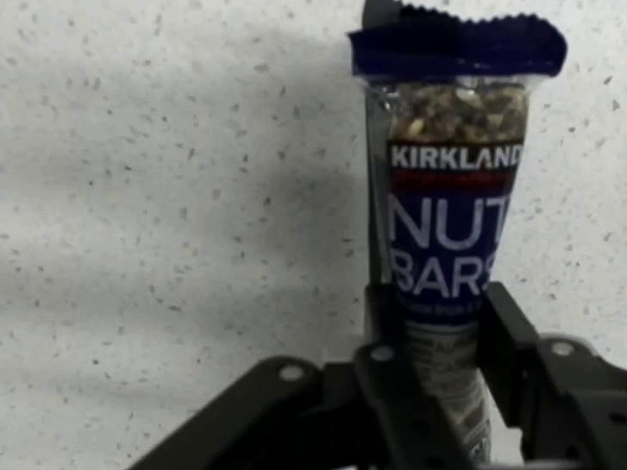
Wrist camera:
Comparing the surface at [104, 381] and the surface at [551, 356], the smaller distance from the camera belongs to the surface at [551, 356].
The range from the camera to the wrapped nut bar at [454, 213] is 136 millimetres.
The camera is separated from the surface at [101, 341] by 226 millimetres.
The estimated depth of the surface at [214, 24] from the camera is 177 millimetres.
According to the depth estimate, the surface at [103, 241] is 208 millimetres from the camera.
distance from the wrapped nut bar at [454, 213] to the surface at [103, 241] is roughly 123 millimetres
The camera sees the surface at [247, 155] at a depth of 193 millimetres.
